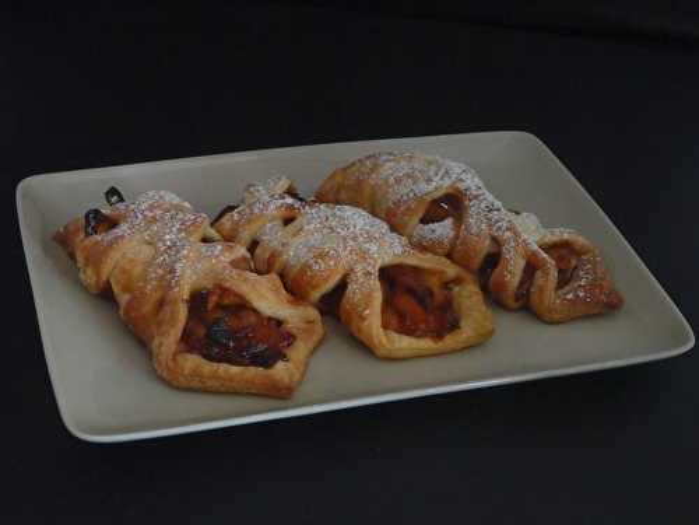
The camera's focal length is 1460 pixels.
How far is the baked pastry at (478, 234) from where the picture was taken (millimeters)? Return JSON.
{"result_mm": 756}
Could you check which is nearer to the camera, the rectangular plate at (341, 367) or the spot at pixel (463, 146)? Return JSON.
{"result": "rectangular plate at (341, 367)"}
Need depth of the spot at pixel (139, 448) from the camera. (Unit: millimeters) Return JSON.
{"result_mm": 669}
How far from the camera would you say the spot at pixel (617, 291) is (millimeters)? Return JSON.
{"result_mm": 764}
